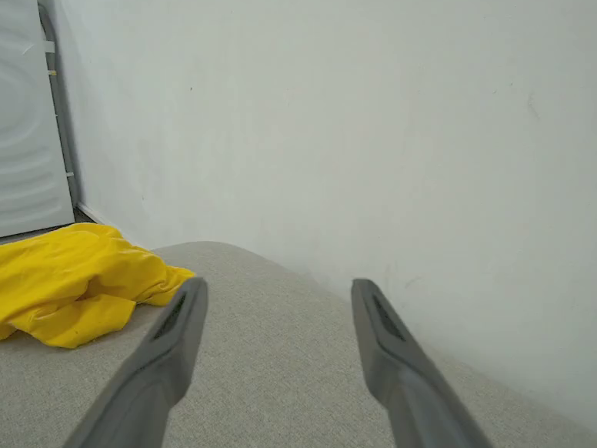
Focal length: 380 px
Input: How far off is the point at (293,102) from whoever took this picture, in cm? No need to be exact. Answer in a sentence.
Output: The estimated depth of the point at (293,102) from the camera is 58 centimetres.
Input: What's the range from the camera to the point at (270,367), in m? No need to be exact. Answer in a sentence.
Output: The depth of the point at (270,367) is 0.30 metres.
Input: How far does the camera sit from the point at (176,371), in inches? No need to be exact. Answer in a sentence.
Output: From the lens, the point at (176,371) is about 3 inches away.
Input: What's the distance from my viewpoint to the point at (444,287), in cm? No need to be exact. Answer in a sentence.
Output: From the viewpoint of this photo, the point at (444,287) is 46 centimetres away.
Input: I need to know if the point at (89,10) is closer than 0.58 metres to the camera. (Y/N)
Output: N
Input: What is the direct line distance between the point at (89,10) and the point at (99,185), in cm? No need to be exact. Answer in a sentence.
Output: The vector from the point at (89,10) to the point at (99,185) has a length of 55 centimetres.
